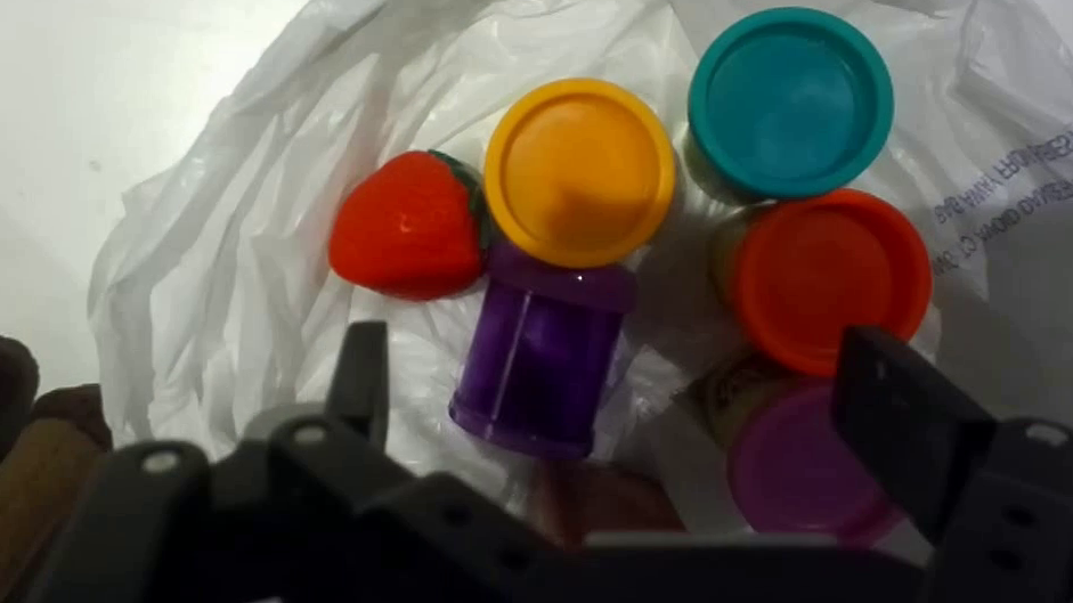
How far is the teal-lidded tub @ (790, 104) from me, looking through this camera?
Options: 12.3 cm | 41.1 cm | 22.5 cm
22.5 cm
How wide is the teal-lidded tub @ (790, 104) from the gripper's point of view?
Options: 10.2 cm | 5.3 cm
5.3 cm
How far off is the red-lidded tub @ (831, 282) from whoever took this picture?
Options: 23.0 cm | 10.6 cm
23.0 cm
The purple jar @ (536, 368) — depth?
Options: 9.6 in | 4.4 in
9.6 in
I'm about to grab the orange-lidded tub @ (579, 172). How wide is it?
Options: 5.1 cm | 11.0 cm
5.1 cm
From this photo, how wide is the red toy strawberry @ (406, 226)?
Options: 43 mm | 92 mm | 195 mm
43 mm
